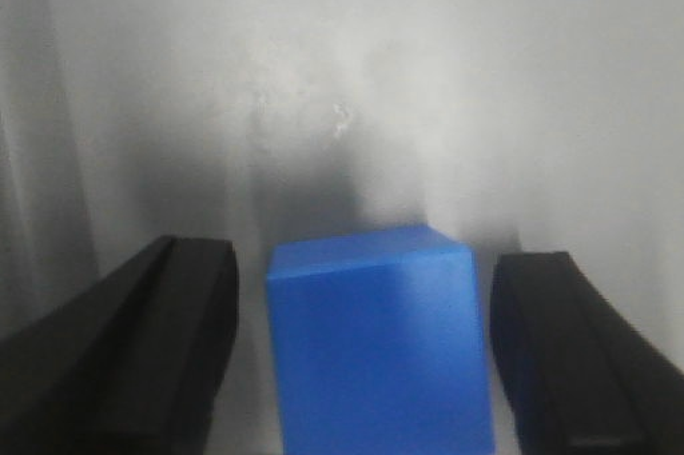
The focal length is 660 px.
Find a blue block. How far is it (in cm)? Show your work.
Pixel: (378, 332)
Edge pixels: (275, 366), (482, 342)
Span in pixels = √((482 - 275)² + (366 - 342)²) = 208 px
Physical span ≈ 3.4 cm
Distance = focal length · physical span / span in pixels = 660 · 3.4 / 208 = 10.8 cm
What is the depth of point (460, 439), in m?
0.109
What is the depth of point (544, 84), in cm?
14.2
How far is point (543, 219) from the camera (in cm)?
14.3
